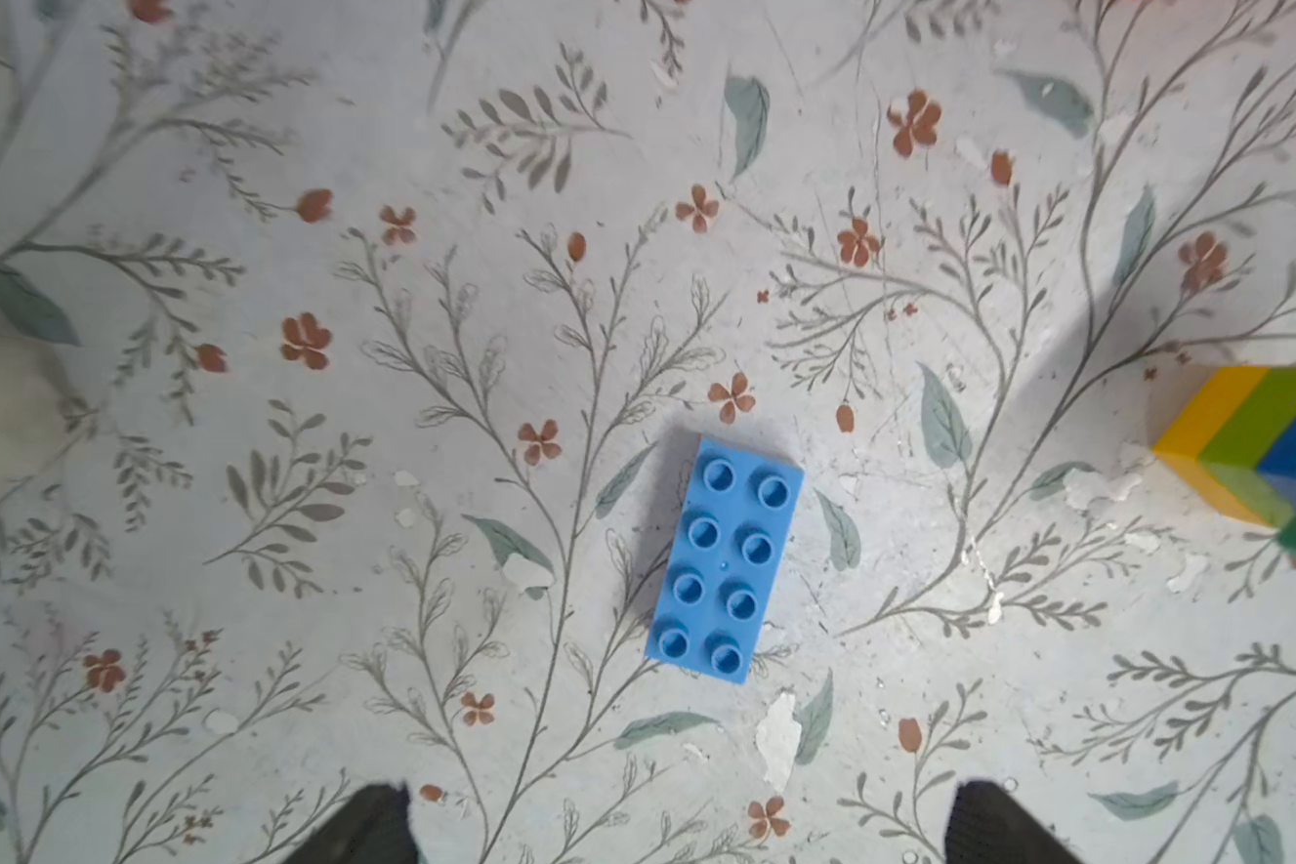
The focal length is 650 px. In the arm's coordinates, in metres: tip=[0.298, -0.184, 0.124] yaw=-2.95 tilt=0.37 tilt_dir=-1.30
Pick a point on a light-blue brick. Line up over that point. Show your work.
Light-blue brick: pixel (724, 557)
Where the gripper would land: (707, 595)
Offset right in the image ≈ 0.005 m
Offset up in the image ≈ 0.010 m
Image right, in the arm's axes = (cos(yaw), sin(yaw)) = (cos(-2.95), sin(-2.95)) = (-0.982, -0.190)
Image up, in the arm's axes = (-sin(yaw), cos(yaw)) = (0.190, -0.982)
Move = offset right × image right + offset up × image up = 0.005 × (-0.982, -0.190) + 0.010 × (0.190, -0.982) = (-0.003, -0.011) m
Goal = tip + move = (0.298, -0.184) + (-0.003, -0.011) = (0.295, -0.195) m
Distance to move = √((-0.003)² + (-0.011)²) = 0.011 m
Lined up already (within 0.02 m)? 0.011 < 0.02, so yes
